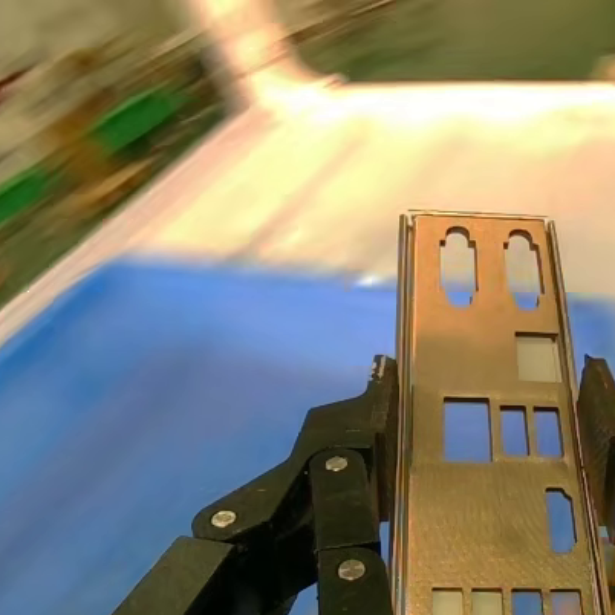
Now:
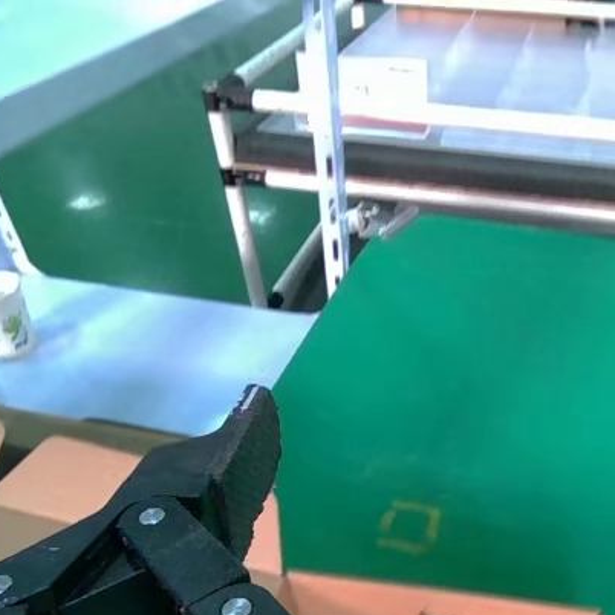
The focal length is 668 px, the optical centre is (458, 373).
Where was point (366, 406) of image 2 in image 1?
out of view
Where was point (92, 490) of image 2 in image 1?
out of view
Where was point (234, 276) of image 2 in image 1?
hidden
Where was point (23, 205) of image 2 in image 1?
hidden
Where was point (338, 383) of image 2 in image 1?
out of view
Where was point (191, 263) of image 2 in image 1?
hidden
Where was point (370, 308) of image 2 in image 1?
out of view
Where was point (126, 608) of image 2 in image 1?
on the gripper
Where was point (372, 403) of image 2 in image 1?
out of view
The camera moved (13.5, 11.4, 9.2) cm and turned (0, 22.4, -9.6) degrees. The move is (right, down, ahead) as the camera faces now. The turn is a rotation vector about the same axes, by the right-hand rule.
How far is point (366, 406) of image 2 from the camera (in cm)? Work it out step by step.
Same point in image 1: out of view, so can't triangulate
Estimated depth: about 50.7 cm
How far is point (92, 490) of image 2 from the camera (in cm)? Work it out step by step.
Same point in image 1: out of view, so can't triangulate
Estimated depth: about 35.8 cm
